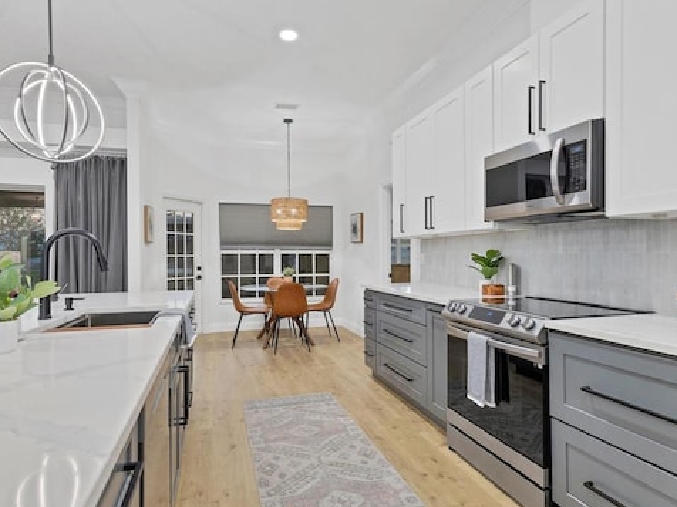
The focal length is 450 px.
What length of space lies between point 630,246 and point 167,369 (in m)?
2.25

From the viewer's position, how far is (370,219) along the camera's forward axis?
592cm

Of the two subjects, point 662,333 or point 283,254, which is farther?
point 283,254

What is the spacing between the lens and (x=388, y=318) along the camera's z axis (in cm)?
368

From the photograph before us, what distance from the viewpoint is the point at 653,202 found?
1.83 metres

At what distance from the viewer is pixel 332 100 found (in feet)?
16.7

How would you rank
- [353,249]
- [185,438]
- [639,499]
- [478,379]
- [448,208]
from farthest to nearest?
[353,249] → [448,208] → [185,438] → [478,379] → [639,499]

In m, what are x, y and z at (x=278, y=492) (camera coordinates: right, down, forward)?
(-0.31, 1.20, 2.23)

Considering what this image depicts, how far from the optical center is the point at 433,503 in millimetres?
2119

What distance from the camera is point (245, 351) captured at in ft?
17.6

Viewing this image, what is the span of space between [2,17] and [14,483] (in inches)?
155

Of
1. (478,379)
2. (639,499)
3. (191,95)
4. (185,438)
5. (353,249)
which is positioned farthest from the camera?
(353,249)

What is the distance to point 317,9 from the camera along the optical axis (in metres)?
3.22

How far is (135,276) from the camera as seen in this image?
458 cm

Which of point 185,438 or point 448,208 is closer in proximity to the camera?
point 185,438

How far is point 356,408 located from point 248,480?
1.24 metres

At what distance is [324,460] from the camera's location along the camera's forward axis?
2566 mm

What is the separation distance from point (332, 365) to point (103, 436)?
405 centimetres

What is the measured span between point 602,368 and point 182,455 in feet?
7.35

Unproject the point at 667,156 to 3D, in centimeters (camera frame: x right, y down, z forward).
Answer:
(128, -38, 177)

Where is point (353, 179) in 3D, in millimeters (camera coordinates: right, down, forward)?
(218, -1107, 6707)

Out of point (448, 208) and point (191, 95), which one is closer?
point (448, 208)

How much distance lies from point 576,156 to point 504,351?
3.25 feet
